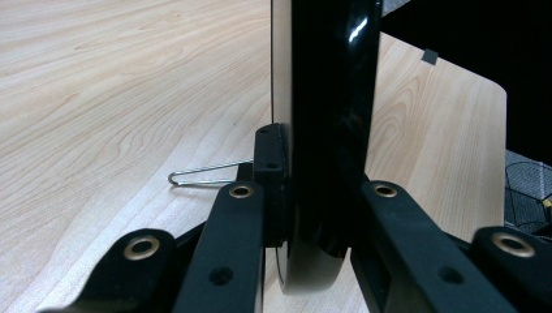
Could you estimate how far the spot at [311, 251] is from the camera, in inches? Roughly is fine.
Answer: Depth: 3 in.
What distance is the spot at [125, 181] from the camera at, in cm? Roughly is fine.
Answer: Approximately 19 cm.
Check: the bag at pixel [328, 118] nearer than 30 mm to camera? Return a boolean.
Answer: False
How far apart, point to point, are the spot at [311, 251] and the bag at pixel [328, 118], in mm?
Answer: Somewhere around 39 mm.
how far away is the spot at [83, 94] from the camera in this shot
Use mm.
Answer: The depth is 241 mm.
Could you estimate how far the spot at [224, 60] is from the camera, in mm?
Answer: Roughly 318 mm.
